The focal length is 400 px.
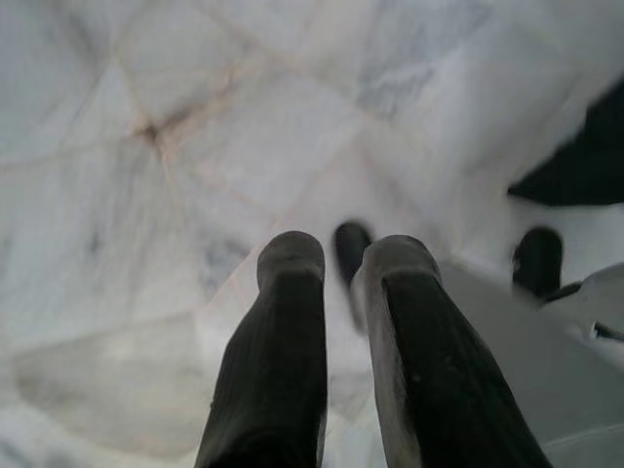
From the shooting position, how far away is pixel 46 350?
2.284 ft

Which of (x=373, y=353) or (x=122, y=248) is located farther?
(x=122, y=248)

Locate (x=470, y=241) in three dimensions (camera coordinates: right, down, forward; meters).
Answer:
(0.249, 0.013, 0.638)

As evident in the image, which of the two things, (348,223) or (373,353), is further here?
(348,223)

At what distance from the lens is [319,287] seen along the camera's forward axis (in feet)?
0.276

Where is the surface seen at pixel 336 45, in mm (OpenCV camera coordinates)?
(32, -301, 629)

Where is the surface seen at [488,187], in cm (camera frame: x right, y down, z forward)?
(27.7, -7.3, 63.4)

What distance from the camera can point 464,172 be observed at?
63.5 cm

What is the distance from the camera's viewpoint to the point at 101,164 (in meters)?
0.663

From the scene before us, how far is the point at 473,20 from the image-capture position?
62.1 cm

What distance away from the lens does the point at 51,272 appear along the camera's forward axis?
26.94 inches

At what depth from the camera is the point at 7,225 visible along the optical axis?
2.230ft

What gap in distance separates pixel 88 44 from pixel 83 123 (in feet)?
0.423

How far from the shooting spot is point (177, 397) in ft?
2.277

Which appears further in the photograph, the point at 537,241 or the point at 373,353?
the point at 537,241

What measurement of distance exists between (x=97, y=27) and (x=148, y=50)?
94mm

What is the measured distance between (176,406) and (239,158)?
44.9cm

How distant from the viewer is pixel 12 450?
2.335ft

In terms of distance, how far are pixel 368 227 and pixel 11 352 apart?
0.668 metres

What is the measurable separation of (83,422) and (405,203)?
0.687m

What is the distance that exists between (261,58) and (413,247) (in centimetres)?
62.0
